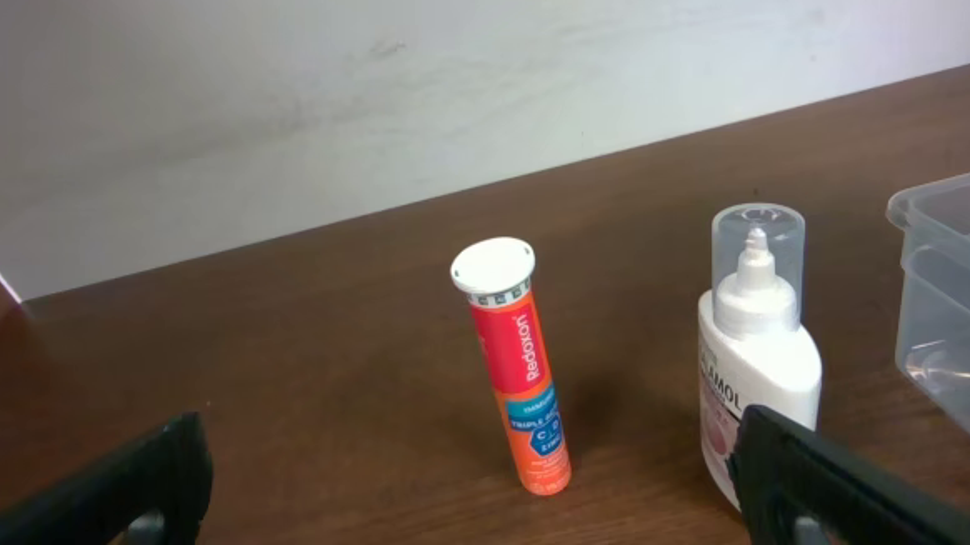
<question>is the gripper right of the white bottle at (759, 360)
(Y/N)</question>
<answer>N</answer>
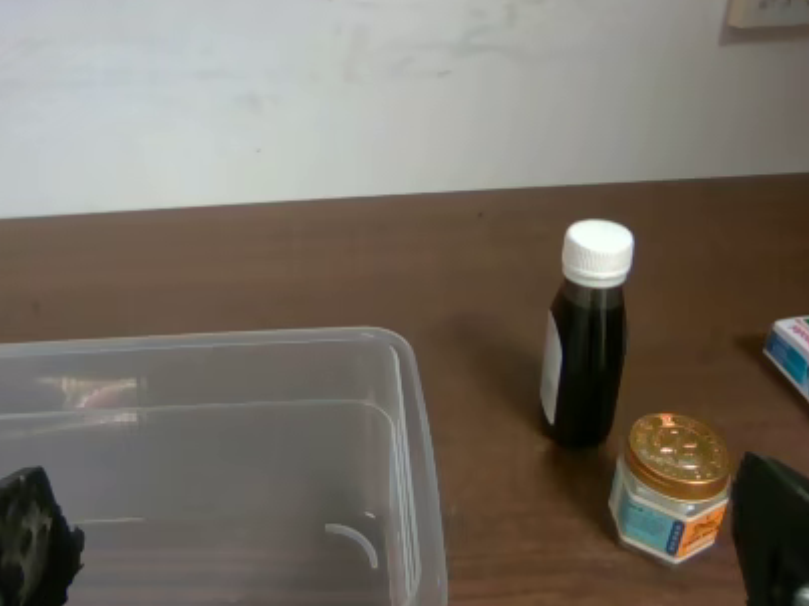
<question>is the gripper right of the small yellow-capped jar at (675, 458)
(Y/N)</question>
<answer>N</answer>
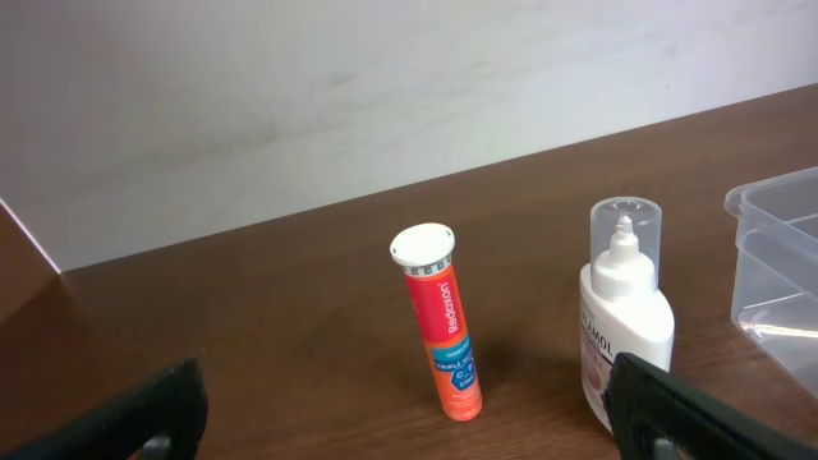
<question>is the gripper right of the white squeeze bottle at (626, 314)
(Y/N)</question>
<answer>N</answer>
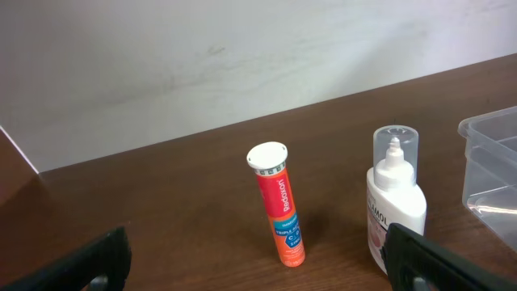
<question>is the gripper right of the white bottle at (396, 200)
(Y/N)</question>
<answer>N</answer>
